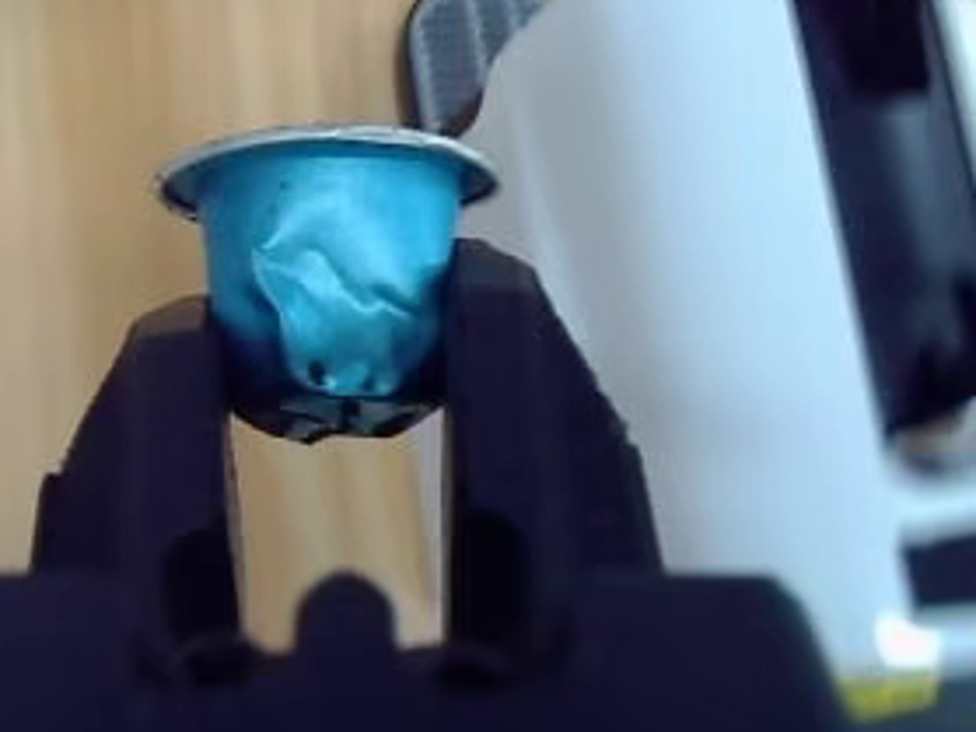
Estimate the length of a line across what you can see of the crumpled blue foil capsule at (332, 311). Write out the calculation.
True span ≈ 3.1 cm
Endpoints: (324, 132), (339, 433)
Span in the image = √((339 - 324)² + (433 - 132)²) = 301 px
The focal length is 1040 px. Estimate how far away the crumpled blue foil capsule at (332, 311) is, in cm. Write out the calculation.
Distance = focal length × true span / span in the image = 1040 × 3.1 / 301 = 10.7 cm
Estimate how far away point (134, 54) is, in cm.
42.8
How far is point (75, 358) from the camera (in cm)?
40.1
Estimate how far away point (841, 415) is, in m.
0.243
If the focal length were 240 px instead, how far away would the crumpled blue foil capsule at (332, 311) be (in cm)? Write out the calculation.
Distance = focal length × true span / span in the image = 240 × 3.1 / 301 = 2.5 cm
